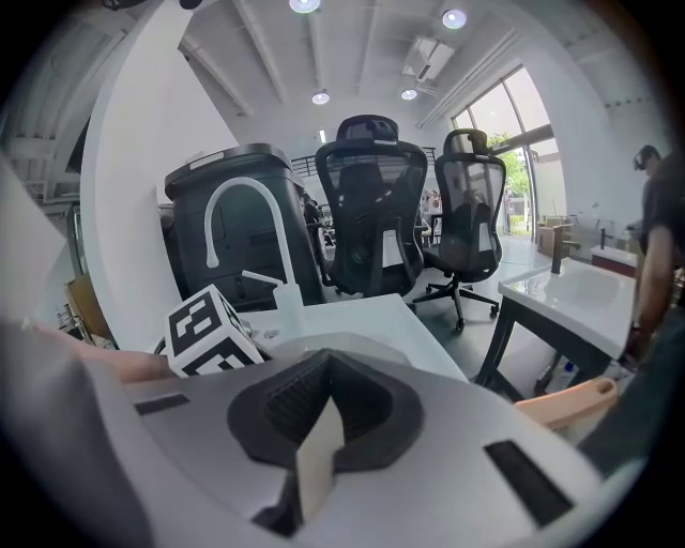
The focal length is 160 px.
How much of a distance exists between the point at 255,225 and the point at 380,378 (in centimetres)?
57.0

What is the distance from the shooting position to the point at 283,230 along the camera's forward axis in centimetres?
29.0

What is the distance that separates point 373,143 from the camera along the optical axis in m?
0.503

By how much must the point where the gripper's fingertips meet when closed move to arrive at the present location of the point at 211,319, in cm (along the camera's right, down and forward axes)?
(-10.1, -1.2, 1.1)

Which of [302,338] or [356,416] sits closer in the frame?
[356,416]

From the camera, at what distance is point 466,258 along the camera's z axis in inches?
29.55

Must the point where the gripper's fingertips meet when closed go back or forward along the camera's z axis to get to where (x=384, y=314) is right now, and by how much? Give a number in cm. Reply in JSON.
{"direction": "forward", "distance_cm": 24.0}

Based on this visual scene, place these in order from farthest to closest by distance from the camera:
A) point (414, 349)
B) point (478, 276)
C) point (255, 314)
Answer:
point (478, 276) > point (255, 314) > point (414, 349)

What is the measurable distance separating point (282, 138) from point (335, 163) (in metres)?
5.282

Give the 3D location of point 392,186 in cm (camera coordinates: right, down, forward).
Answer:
(23.8, -36.1, 61.4)

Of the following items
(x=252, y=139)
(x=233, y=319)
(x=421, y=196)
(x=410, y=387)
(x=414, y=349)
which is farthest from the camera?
(x=252, y=139)

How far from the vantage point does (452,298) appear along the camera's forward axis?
40.94 inches

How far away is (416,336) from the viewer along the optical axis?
25.7 centimetres

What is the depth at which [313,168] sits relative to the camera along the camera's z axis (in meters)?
4.642

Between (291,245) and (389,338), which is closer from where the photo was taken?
(389,338)

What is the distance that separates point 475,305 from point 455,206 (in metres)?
0.771

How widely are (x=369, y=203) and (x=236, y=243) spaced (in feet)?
1.766

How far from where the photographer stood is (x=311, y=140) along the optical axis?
4.151m

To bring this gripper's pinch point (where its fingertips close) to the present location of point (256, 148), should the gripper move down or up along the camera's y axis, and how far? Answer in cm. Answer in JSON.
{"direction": "up", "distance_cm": 45.4}

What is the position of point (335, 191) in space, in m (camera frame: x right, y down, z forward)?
(-0.001, -0.321, 0.597)

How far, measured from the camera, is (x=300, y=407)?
0.071m

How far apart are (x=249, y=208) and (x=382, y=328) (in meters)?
0.540

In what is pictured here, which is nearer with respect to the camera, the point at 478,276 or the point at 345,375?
the point at 345,375

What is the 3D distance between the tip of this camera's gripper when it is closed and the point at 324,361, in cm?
1.3

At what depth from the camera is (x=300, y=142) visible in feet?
13.565

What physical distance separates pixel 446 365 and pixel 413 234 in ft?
2.213

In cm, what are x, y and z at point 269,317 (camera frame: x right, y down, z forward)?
(-18.0, 12.2, 41.0)
